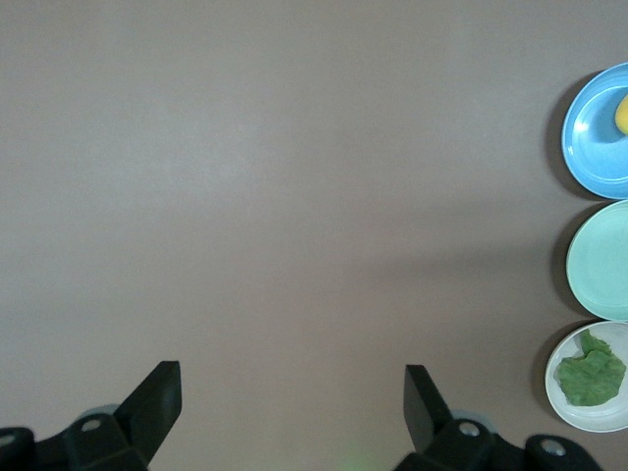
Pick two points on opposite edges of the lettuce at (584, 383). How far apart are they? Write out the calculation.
True size ~ 11.5 cm
Edges: (570, 404), (609, 349)
Size in pixels = sqrt((609 - 570)**2 + (404 - 349)**2) = 67 px
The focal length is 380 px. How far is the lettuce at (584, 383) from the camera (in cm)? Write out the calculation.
Depth = focal length * true size / size in pixels = 380 * 11.5 / 67 = 65.2 cm
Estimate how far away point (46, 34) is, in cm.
57.2
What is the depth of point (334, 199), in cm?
60.4
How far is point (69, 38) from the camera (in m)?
0.57
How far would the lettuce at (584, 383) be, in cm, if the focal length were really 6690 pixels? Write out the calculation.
Depth = focal length * true size / size in pixels = 6690 * 11.5 / 67 = 1148.3 cm
